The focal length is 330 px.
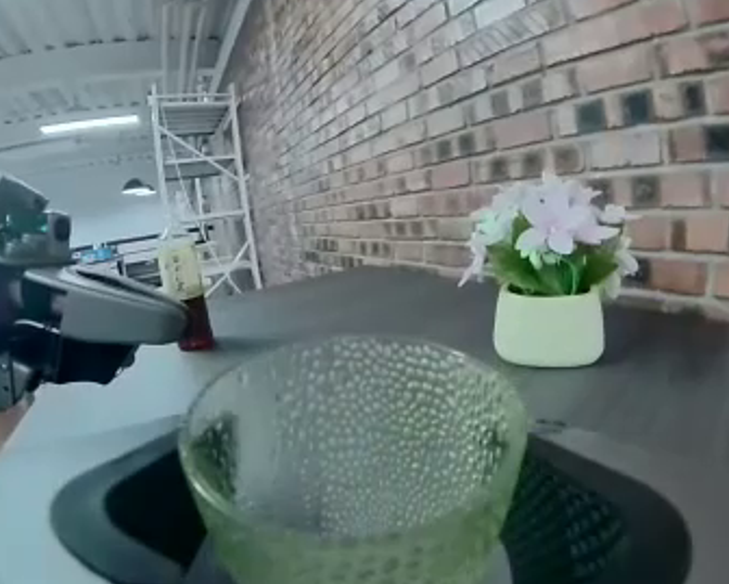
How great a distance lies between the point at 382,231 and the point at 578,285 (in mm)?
692

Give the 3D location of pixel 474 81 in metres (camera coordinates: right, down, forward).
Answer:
(0.224, -0.417, 0.560)

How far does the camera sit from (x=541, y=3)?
39.0cm

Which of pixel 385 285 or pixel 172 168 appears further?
pixel 172 168

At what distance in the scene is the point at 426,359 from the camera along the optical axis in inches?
3.81

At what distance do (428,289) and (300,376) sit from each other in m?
0.61

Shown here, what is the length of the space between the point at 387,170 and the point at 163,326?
0.81m

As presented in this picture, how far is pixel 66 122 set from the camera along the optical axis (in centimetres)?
262.6

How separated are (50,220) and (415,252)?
30.64 inches

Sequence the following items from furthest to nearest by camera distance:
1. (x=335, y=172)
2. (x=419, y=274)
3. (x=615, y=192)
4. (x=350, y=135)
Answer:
1. (x=335, y=172)
2. (x=350, y=135)
3. (x=419, y=274)
4. (x=615, y=192)

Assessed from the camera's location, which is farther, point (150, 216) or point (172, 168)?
point (150, 216)

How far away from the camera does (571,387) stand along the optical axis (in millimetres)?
286

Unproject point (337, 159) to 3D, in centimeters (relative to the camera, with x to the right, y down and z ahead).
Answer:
(-9.5, -46.6, 108.8)

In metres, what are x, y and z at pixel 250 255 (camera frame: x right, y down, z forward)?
(-0.873, -0.275, 2.407)

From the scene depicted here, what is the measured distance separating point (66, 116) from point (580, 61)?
5.35 meters

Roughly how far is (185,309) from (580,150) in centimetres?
57.2

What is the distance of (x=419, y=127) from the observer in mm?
722

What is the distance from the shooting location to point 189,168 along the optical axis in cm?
227.3

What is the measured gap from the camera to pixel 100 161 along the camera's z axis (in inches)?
149.84

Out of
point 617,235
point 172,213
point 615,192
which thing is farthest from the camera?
point 172,213

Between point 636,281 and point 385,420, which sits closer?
point 385,420

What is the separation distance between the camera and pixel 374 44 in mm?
767

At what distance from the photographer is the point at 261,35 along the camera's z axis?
4.859ft
